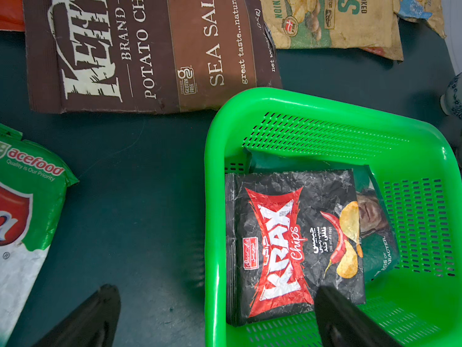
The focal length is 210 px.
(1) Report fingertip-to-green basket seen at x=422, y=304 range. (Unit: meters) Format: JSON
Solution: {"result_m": 0.364}
